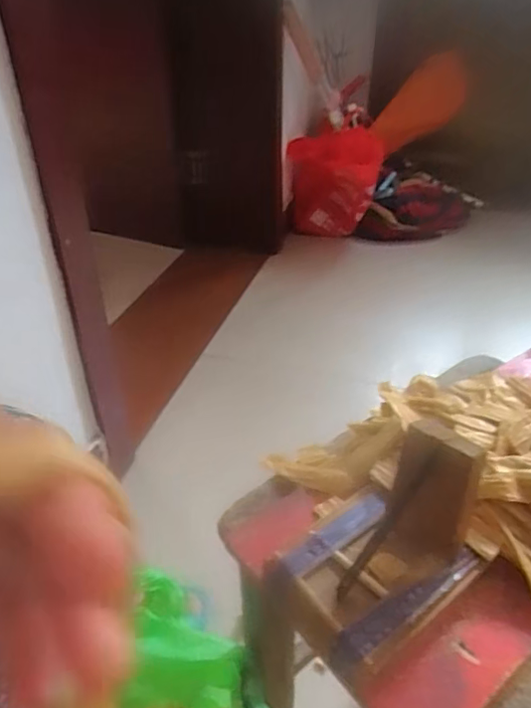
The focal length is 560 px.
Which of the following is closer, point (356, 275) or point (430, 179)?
point (356, 275)

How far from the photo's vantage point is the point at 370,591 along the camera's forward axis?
12.59 inches

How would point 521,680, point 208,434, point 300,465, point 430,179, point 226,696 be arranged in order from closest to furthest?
point 521,680 → point 300,465 → point 226,696 → point 208,434 → point 430,179

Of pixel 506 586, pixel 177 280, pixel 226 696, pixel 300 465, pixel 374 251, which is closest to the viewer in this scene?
pixel 506 586

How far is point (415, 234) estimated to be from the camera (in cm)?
187.2

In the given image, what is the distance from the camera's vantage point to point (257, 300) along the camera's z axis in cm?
151.7

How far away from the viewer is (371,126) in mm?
1923

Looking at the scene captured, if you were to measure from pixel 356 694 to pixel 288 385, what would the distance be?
1175 millimetres

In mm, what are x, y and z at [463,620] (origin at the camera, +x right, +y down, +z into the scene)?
(115, 155, 324)

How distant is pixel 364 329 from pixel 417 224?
55.0 centimetres

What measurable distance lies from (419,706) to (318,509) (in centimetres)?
12.9

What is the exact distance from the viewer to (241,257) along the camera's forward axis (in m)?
1.705

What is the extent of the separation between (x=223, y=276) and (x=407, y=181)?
0.813m

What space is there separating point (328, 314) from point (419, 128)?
810 millimetres

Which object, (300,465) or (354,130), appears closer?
(300,465)

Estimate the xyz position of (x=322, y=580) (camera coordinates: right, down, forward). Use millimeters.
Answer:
(34, 133, 329)

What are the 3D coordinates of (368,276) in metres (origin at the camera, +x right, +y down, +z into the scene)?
(0.298, -0.223, 1.616)

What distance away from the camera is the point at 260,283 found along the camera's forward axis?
1571 mm

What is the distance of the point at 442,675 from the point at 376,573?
0.060 meters

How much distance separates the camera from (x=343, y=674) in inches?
11.36

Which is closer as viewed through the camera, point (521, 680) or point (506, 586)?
point (521, 680)

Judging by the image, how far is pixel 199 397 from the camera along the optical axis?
4.466 feet

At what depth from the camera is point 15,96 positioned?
60.4cm
